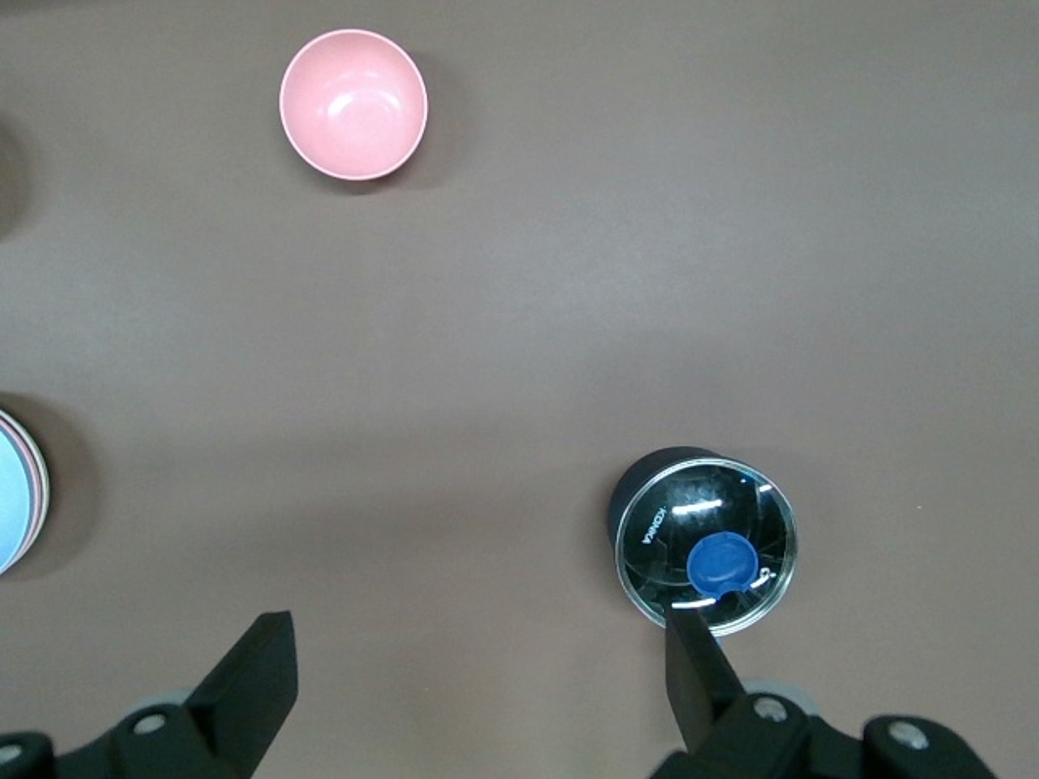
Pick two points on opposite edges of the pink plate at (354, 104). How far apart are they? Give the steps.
Physical size ~ 13.8 cm
Edge pixels: (280, 104), (426, 104)
Size in the image = 426 - 280 = 146 px
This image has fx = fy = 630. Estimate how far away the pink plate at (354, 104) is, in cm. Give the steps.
Depth = focal length * physical size / size in the image = 630 * 13.8 / 146 = 59.5 cm
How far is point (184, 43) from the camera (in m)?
0.62
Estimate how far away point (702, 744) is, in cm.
9.8
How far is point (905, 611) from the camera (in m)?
0.68
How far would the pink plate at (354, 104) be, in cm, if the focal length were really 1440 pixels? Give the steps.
Depth = focal length * physical size / size in the image = 1440 * 13.8 / 146 = 136.1 cm
